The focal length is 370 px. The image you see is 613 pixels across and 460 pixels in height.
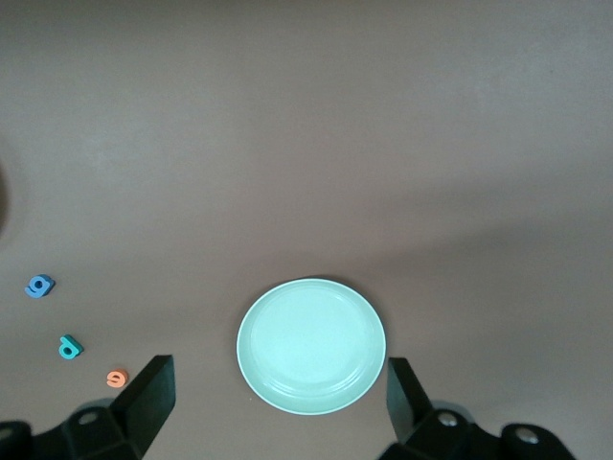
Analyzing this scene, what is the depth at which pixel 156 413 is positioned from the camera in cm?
13.1

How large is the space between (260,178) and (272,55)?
0.149 meters

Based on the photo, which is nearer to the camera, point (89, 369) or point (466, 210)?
point (466, 210)

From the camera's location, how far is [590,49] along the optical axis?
44.3cm

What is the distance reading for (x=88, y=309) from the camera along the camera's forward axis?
506mm

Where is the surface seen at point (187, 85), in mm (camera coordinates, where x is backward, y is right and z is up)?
(-450, -148, 178)

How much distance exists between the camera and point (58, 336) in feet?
1.686

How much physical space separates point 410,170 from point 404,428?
15.32 inches

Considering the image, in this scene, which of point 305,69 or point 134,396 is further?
point 305,69

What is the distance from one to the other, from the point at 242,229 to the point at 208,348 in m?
0.178

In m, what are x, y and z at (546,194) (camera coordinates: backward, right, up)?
(-0.477, 0.308, 0.049)

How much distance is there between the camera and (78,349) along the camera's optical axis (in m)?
0.511

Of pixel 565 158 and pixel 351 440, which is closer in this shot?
pixel 565 158

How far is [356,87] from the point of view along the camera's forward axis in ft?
1.480

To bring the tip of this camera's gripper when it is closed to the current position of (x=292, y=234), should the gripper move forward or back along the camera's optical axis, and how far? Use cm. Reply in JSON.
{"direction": "forward", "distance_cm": 32.3}

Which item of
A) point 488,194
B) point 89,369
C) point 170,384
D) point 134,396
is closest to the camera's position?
point 134,396

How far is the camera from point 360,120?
0.458 meters

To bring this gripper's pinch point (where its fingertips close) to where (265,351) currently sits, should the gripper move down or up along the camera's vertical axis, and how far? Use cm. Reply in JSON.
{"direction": "down", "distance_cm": 10.7}

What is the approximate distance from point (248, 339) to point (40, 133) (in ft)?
1.223

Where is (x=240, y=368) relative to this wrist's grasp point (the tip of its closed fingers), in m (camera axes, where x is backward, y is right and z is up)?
(-0.332, -0.080, -0.124)

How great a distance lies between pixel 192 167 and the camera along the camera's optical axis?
0.469m

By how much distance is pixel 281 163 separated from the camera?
0.468 m

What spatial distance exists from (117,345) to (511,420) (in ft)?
1.910

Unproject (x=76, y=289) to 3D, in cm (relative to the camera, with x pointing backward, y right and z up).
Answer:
(-50.1, -31.7, -8.0)

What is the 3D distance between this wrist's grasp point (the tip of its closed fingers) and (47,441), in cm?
8.7

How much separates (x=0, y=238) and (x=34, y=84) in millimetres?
205

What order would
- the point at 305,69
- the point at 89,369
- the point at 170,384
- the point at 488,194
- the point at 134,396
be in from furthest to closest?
the point at 89,369
the point at 488,194
the point at 305,69
the point at 170,384
the point at 134,396
